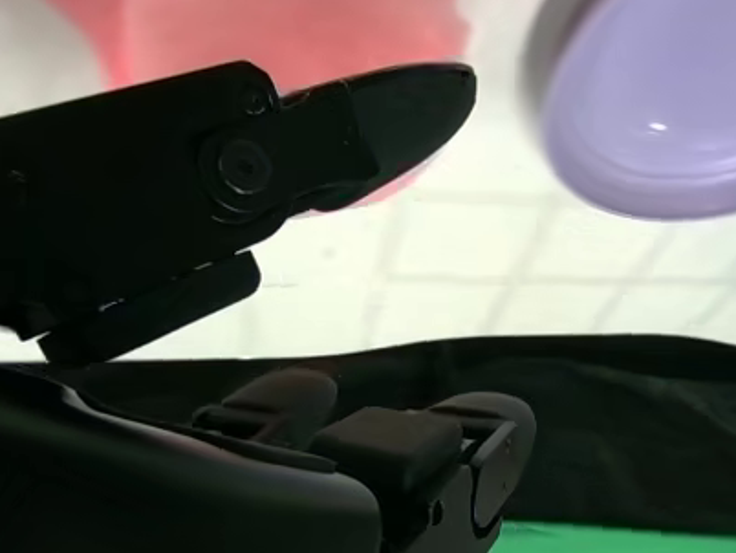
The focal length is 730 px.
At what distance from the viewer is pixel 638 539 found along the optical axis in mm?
865

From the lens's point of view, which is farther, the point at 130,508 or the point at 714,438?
the point at 714,438

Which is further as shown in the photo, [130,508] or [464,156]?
[464,156]

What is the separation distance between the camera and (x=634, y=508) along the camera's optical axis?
844 mm

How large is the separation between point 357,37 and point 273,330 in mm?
314

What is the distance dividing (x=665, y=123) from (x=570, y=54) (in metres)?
0.079

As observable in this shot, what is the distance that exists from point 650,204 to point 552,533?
0.556m

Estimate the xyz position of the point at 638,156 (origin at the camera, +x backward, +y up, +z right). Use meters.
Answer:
(-0.369, 0.062, 0.139)

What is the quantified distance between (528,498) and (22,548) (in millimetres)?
821

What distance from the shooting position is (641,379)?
90.2cm

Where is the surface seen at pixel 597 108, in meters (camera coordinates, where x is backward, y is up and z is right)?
(-0.337, 0.078, 0.107)

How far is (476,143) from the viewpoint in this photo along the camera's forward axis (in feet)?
1.185

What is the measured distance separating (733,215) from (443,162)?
167mm

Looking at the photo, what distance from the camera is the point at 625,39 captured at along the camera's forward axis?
1.002 ft

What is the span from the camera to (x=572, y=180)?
0.359 m

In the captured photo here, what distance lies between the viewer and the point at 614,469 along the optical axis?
0.854 m

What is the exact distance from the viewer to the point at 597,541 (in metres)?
0.855

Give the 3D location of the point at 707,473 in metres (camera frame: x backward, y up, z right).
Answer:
(-0.890, -0.253, 0.436)

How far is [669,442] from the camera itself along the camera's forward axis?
0.888 metres

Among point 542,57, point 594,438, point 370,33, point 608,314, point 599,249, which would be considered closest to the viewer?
point 370,33

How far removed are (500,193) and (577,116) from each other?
0.070 meters

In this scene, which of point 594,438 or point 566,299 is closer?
point 566,299

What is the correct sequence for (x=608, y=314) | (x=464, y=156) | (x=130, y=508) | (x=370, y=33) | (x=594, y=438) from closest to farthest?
(x=130, y=508), (x=370, y=33), (x=464, y=156), (x=608, y=314), (x=594, y=438)
